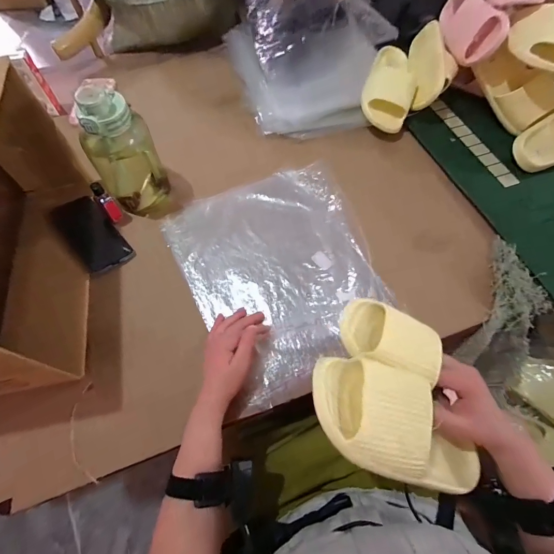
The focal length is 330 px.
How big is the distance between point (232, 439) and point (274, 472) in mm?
94

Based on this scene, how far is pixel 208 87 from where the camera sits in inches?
41.33

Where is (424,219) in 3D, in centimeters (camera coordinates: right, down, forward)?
(31.8, -12.5, 71.0)

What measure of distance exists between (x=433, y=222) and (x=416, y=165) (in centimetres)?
13.5

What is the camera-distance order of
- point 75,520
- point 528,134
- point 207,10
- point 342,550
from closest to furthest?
1. point 342,550
2. point 528,134
3. point 207,10
4. point 75,520

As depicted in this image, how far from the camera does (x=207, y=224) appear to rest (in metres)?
0.64

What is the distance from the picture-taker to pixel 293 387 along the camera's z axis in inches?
20.18

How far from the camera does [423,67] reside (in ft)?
2.54

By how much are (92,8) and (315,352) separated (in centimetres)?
104.5

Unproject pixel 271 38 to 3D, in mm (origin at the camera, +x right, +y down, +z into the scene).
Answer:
(-14, -543, 747)

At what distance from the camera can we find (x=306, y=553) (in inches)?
12.17

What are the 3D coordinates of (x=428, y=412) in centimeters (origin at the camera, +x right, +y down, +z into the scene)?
(16.2, 14.5, 35.0)

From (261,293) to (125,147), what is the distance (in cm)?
33.5

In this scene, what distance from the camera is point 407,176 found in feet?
2.40

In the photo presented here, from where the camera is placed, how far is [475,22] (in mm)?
717

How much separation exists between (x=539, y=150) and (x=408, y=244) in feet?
1.12

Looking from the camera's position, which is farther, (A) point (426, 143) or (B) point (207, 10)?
(B) point (207, 10)

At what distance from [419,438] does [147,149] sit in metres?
0.59

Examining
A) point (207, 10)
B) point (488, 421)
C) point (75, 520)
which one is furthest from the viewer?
point (75, 520)

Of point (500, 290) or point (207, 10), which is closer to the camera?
point (500, 290)

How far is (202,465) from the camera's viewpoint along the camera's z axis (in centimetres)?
41.9

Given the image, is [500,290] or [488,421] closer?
[488,421]

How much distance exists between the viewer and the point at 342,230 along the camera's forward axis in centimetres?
62.5
